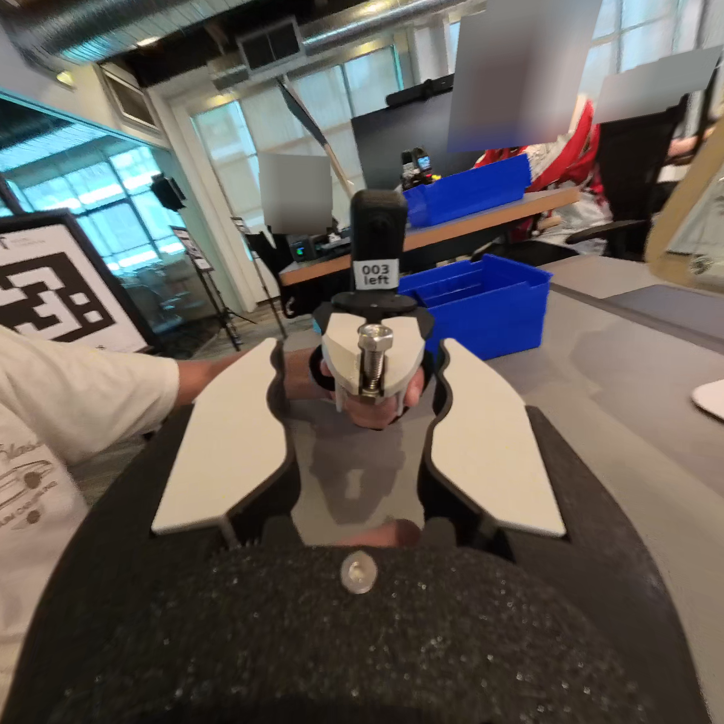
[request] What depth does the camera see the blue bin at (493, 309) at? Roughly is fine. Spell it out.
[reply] Thirty-nine centimetres.
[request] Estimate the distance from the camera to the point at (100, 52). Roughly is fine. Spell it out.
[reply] Two hundred fifty-five centimetres.
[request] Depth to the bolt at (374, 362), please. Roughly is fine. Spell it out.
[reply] Sixteen centimetres.
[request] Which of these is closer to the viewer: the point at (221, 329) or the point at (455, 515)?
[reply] The point at (455, 515).
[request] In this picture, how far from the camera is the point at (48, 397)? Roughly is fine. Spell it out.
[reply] Thirty-seven centimetres.
